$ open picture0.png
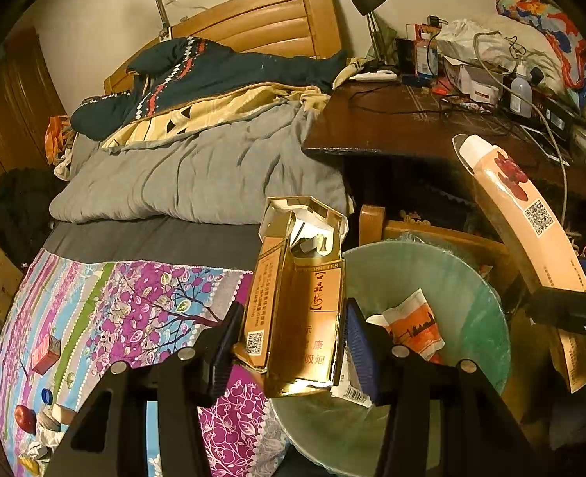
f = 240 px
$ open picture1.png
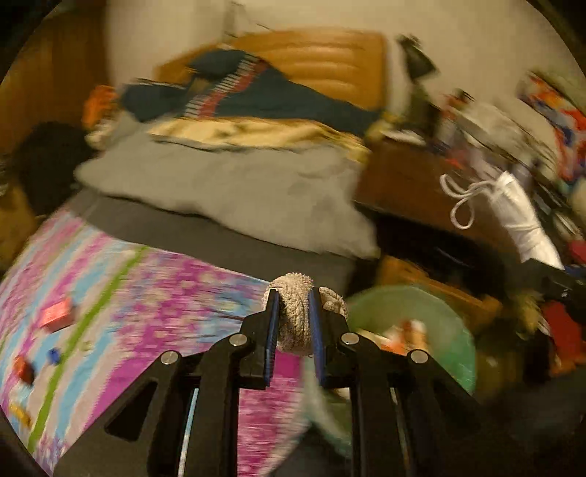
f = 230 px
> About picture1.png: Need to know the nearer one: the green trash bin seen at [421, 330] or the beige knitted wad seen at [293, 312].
the beige knitted wad
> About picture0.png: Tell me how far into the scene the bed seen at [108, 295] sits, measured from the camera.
0.381 m
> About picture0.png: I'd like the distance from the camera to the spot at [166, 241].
0.441 m
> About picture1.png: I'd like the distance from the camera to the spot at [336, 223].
0.425 m
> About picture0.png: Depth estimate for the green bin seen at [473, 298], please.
0.206 m
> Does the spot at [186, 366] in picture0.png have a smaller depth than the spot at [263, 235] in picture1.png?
yes
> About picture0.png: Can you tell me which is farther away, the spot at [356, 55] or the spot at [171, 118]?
the spot at [356, 55]
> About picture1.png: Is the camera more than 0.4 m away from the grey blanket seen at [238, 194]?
yes
